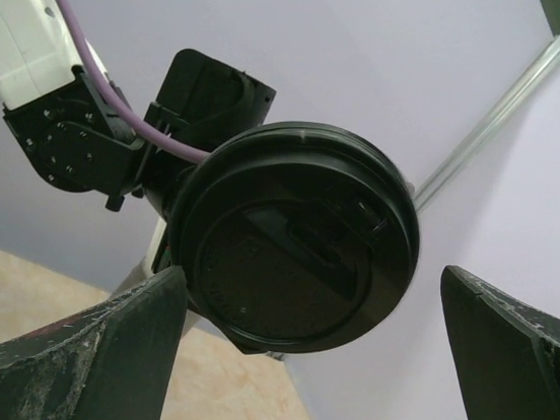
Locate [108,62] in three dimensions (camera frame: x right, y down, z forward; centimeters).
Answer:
(-23.7, -20.5, 63.8)

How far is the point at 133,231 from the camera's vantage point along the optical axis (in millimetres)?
771

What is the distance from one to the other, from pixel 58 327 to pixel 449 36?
868mm

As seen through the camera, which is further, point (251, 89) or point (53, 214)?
point (53, 214)

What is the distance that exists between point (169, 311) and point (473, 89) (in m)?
0.903

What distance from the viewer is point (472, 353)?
114 mm

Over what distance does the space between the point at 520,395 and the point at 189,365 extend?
27.77 inches

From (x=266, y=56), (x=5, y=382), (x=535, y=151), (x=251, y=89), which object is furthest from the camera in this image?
(x=535, y=151)

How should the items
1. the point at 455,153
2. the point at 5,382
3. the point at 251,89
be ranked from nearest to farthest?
the point at 5,382, the point at 251,89, the point at 455,153

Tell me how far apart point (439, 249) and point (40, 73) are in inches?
29.88

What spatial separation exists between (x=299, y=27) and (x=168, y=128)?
47.8 centimetres

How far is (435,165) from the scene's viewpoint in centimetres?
93.7

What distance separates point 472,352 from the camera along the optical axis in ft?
0.373

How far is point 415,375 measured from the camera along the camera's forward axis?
777mm

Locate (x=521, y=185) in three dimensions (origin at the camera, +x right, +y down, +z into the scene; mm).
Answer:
(462, -48, 794)

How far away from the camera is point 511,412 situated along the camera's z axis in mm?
90

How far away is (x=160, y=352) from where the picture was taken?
0.127 m

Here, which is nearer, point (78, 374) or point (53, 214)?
point (78, 374)

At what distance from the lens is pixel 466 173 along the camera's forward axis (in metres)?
0.896

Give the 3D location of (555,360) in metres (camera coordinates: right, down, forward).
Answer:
(0.050, 0.027, 0.074)

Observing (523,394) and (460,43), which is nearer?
(523,394)

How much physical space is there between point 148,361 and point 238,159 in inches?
2.56

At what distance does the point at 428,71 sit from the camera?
0.821 meters
